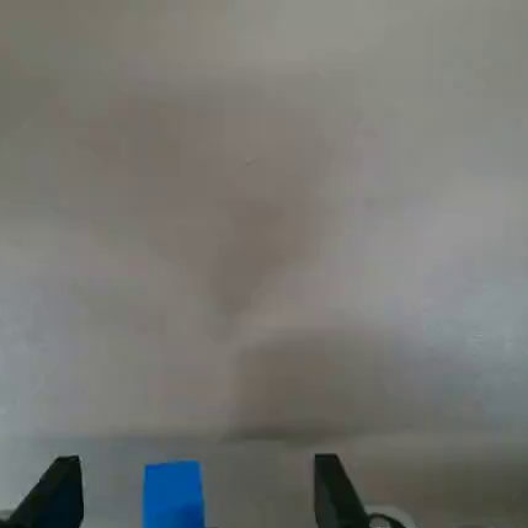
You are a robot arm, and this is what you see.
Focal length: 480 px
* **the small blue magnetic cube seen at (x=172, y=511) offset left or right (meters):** left by 0.009
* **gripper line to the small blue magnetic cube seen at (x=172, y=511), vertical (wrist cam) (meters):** down by 0.014
